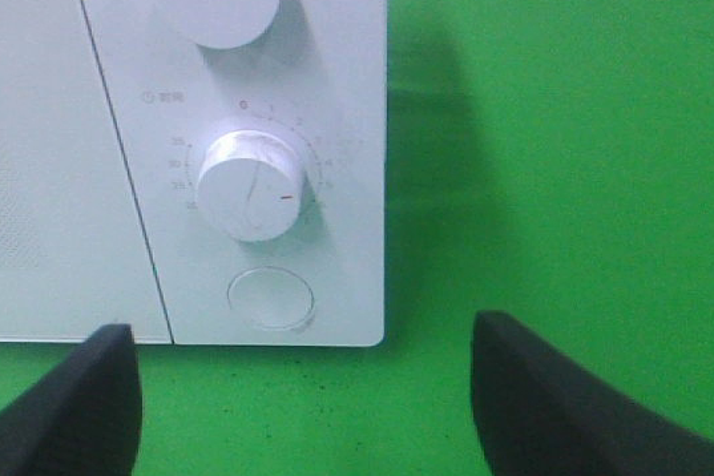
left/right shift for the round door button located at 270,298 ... left by 0.7 centimeters
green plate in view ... 0
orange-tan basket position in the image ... not in this picture
